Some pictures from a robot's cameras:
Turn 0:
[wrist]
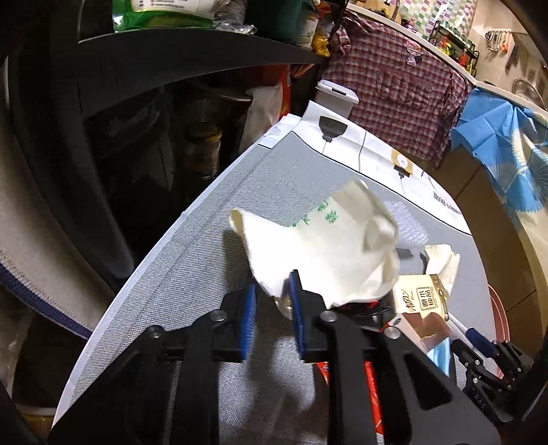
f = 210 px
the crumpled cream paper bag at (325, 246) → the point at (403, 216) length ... 12.6cm.
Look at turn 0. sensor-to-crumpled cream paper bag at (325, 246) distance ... 15.0cm.
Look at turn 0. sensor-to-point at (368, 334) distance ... 6.9cm.
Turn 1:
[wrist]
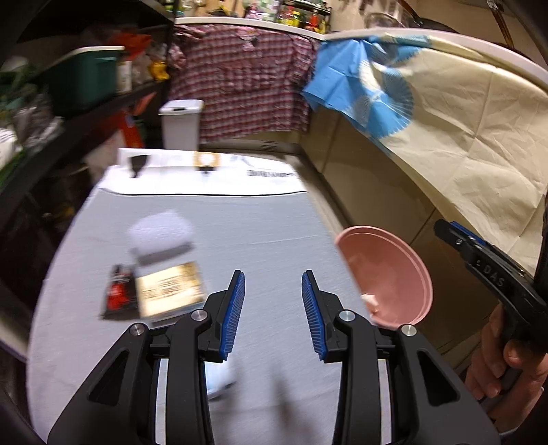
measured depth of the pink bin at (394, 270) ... 46.2cm.
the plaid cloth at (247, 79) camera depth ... 93.0cm.
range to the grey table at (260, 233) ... 33.1cm.
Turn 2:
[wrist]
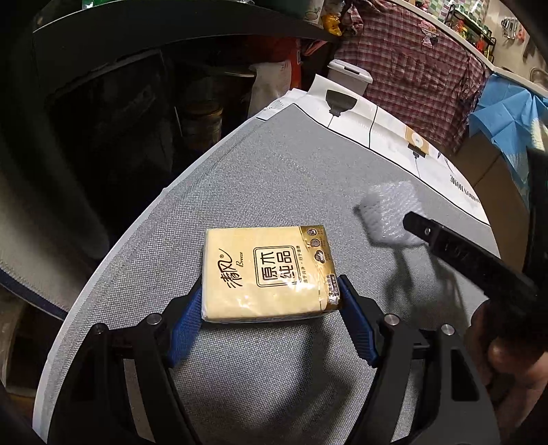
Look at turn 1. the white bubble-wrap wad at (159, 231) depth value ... 25.2cm.
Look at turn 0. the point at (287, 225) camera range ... 19.5cm.
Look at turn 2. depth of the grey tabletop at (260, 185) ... 17.2cm.
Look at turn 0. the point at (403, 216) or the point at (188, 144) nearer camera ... The point at (403, 216).
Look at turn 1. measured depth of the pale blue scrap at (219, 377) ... 15.4cm.
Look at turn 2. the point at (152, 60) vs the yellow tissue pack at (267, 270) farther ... The point at (152, 60).
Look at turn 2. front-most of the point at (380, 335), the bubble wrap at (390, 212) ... The point at (380, 335).
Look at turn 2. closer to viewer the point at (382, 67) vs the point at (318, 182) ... The point at (318, 182).
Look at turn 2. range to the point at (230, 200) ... 15.5cm.
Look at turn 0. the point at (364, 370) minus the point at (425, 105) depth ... -71.9cm.
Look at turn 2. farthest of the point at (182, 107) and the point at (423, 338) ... The point at (182, 107).
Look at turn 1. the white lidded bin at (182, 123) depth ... 82.8cm.
